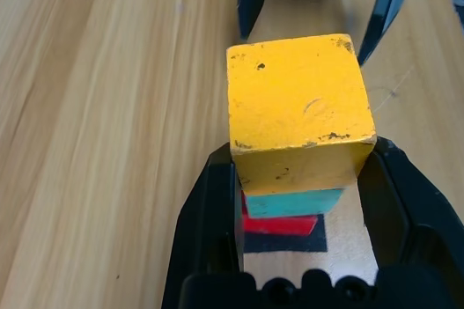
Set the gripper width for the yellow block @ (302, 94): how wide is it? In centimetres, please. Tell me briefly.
The physical width of the yellow block @ (302, 94) comes out to 4.1 cm.

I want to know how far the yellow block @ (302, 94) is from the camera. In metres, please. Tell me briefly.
The yellow block @ (302, 94) has a depth from the camera of 0.105 m.

